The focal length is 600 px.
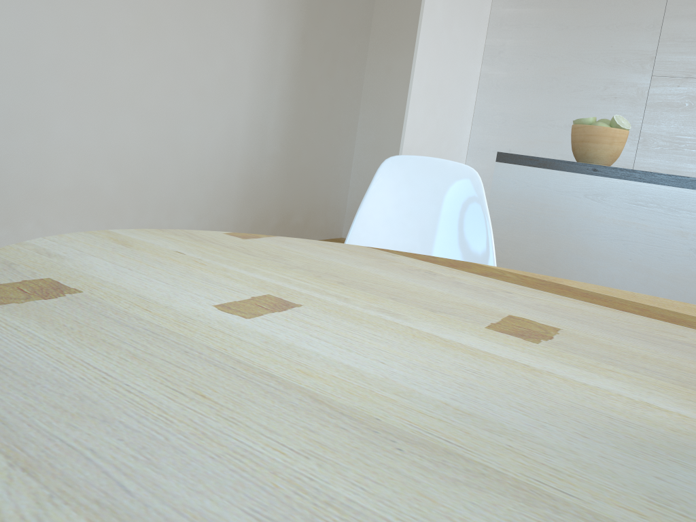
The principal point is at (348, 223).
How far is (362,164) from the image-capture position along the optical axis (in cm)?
553

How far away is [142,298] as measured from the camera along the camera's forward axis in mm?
617

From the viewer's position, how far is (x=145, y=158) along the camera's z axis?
3679 millimetres

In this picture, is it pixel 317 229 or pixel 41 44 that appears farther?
pixel 317 229

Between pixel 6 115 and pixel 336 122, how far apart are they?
9.23 feet

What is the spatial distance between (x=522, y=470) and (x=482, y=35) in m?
4.14

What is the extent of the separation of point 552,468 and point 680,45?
3863mm

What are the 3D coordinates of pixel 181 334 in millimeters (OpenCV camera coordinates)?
(-147, 98, 531)

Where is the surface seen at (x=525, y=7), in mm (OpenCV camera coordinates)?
(1195, -1452, 4059)

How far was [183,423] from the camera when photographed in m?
0.38

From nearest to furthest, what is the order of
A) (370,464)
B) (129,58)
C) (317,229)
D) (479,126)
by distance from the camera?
(370,464) < (129,58) < (479,126) < (317,229)

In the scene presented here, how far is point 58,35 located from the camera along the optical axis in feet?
10.1

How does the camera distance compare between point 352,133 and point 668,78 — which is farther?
point 352,133

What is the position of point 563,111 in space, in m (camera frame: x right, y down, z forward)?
(1.41, -0.73, 3.95)

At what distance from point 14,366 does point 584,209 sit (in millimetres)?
2078

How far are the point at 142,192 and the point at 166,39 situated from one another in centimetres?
94

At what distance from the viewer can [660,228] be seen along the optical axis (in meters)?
2.05

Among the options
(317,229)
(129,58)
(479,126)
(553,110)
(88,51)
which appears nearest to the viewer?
(88,51)

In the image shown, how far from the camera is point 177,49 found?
3719 mm

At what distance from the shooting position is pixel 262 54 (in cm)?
434

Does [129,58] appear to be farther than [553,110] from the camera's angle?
No

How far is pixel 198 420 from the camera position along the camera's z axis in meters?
0.38

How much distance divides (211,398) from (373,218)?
1.14 meters
